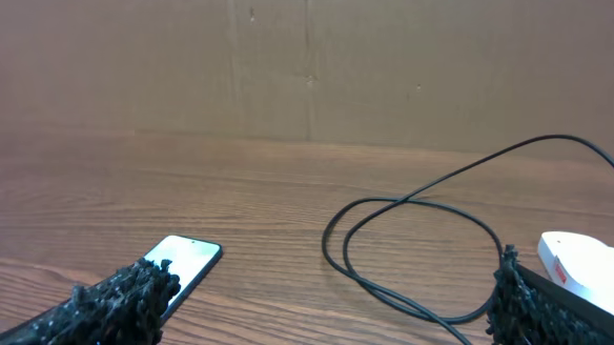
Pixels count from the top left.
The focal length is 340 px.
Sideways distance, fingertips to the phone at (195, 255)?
15 cm left
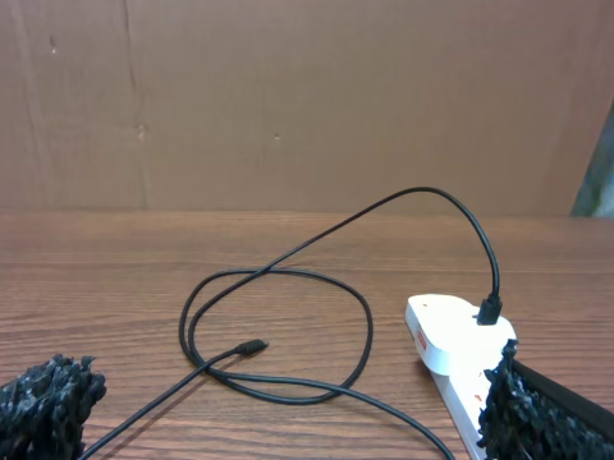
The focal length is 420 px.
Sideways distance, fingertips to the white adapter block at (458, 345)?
12 cm right
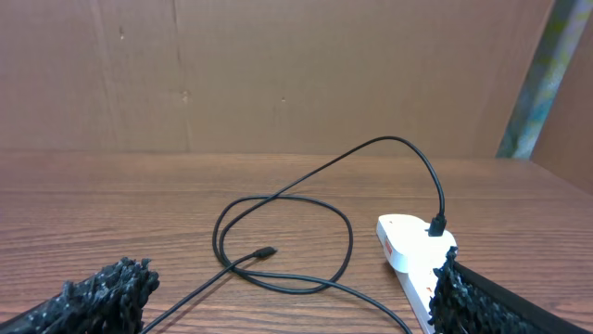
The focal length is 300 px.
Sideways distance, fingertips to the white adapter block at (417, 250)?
12 cm right
